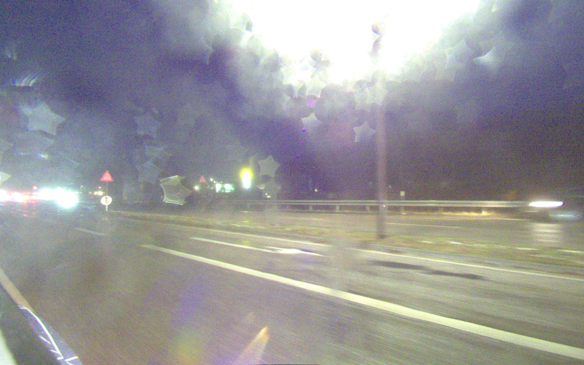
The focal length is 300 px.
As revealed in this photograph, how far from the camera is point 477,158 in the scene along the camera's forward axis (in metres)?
56.6

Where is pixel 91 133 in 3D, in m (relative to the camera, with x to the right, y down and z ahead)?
(-13.67, -3.27, 21.20)

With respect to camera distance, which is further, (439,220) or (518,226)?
(439,220)

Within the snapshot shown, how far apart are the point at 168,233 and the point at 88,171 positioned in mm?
14274

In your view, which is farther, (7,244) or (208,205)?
(208,205)

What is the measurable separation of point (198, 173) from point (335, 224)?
1895 cm

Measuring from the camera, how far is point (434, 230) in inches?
388

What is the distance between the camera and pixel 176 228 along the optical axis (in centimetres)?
1168

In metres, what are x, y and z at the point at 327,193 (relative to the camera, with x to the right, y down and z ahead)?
(3.74, 1.09, 28.58)

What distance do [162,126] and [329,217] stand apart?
1420cm

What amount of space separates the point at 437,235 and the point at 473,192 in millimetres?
14517

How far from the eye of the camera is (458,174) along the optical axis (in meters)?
21.3

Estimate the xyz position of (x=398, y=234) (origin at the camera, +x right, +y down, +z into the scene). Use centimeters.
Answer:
(309, 145, 846)

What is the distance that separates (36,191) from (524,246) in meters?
84.0

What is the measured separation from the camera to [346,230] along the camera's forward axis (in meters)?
9.38

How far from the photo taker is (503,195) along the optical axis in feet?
65.7

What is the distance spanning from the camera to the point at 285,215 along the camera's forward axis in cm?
1812

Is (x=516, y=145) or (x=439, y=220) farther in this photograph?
(x=516, y=145)

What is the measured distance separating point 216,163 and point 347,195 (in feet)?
40.7

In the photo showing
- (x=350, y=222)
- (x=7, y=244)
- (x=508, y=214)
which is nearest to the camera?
(x=7, y=244)

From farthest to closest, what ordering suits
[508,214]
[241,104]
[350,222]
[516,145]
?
[516,145]
[508,214]
[350,222]
[241,104]

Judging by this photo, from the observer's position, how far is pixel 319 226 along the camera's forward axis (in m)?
11.5

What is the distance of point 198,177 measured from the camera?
2782 cm
